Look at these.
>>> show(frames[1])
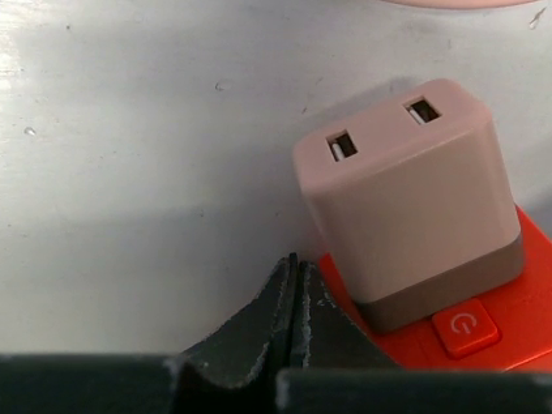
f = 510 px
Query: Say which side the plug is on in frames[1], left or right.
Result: right
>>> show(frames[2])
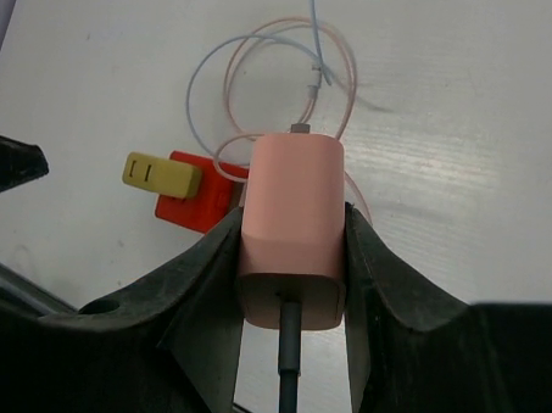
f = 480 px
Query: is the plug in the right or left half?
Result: left
